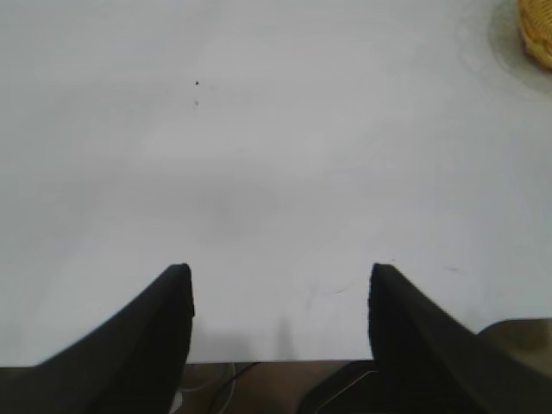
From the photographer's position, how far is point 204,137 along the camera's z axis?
1.170 feet

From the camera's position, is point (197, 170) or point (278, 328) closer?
point (278, 328)

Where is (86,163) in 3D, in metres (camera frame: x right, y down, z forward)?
(-0.152, -0.025, 0.350)

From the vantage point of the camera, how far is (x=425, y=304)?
0.097 metres

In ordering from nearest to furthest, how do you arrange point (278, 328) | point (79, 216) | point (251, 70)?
point (278, 328) < point (79, 216) < point (251, 70)

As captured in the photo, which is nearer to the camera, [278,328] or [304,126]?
[278,328]

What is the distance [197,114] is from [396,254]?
191 mm

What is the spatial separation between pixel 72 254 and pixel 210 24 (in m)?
0.223

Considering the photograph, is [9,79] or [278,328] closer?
[278,328]

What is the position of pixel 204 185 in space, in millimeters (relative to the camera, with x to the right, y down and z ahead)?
(-59, -7, 342)

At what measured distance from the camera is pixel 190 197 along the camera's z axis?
33.9cm

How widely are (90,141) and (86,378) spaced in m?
0.320

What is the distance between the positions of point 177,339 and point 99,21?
372 mm

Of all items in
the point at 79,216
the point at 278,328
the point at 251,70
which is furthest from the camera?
the point at 251,70

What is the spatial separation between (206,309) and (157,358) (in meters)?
0.225

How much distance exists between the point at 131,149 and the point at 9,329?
152 millimetres

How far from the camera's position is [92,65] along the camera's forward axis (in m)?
0.381

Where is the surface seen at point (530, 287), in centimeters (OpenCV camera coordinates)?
(17.3, 6.4, 31.2)

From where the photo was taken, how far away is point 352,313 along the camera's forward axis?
308 mm

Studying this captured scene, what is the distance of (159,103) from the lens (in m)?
0.368

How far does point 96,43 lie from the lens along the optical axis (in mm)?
389

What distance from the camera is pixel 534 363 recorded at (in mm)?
297

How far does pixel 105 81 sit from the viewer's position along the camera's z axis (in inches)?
14.79
